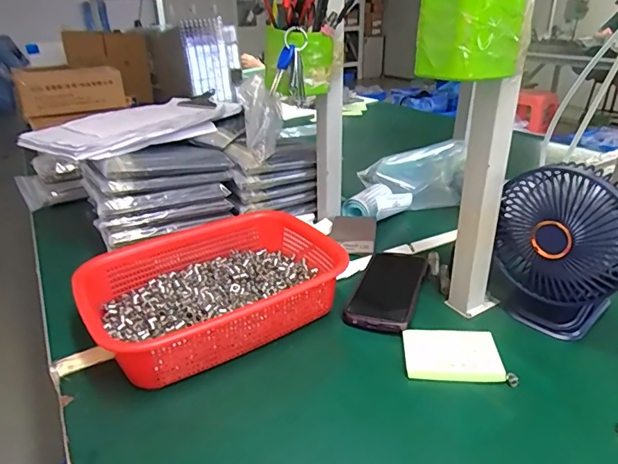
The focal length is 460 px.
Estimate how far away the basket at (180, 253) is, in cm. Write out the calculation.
Edges: (93, 340), (340, 246)
True span ~ 31.8 cm
Span in pixels = sqrt((340 - 93)**2 + (340 - 246)**2) = 264 px
Distance = focal length * true span / span in pixels = 460 * 31.8 / 264 = 55.4 cm
